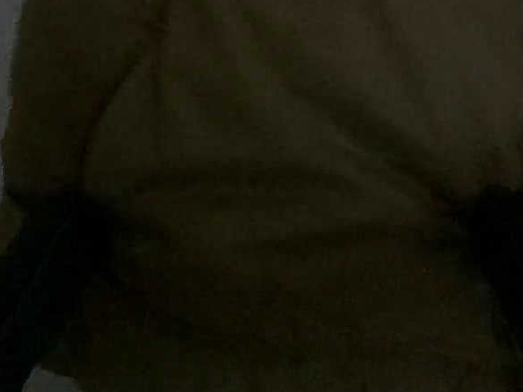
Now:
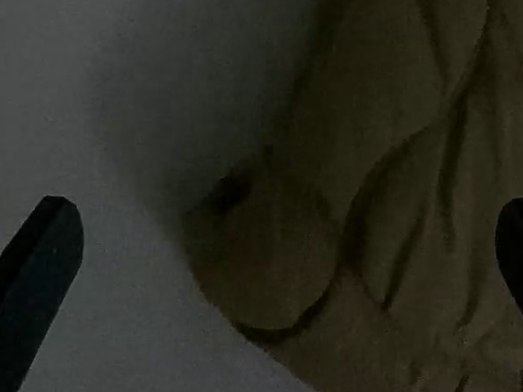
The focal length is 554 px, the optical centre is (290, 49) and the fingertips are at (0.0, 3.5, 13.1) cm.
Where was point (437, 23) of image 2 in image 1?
out of view
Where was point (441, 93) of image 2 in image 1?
[132, 10]
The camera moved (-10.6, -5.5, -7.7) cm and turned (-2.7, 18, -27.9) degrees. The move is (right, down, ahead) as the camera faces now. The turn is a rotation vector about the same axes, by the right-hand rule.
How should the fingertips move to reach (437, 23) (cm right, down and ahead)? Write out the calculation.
Same point in image 1: out of view, so can't triangulate
Estimated depth ≈ 18.3 cm
Right of the camera = (x − centre x) × depth ÷ focal length = (437 − 290) × 18.3 ÷ 554 = 4.9 cm
Down from the camera = (y − centre y) × depth ÷ focal length = (23 − 49) × 18.3 ÷ 554 = -0.9 cm
From the fingertips = (right, down, depth) − fingertips = (4.9, -0.9, 18.3) − (0.0, 3.5, 13.1) = (4.9, -4.4, 5.2) cm
Would closing now pinch that exact spot? no
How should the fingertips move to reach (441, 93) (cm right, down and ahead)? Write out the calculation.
Same point in image 1: (132, 10)
Lens distortion: small
With the camera's turn undone = (132, 10) rotated by (2.7, -18, 27.9) degrees = (-25, -150)
Shift in x = -25 − 441 = -466 px
Pixels from centre = -25 − 290 = -315 px
Depth = (focal length × move right − pixels from centre × move ahead) ÷ shift = (554 × (-10.6) − (-315) × (-7.7)) ÷ (-466) = (-5872.4 − 2425.5) ÷ (-466) = -8297.9 ÷ (-466) = 17.8 cm
Right of the camera ≈ 5.0 cm
Down from the camera ≈ 1.5 cm
From the fingertips = (right, down, depth) − fingertips = (5.0, 1.5, 17.8) − (0.0, 3.5, 13.1) = (5.0, -2.0, 4.7) cm
Would closing now pinch that exact spot? no
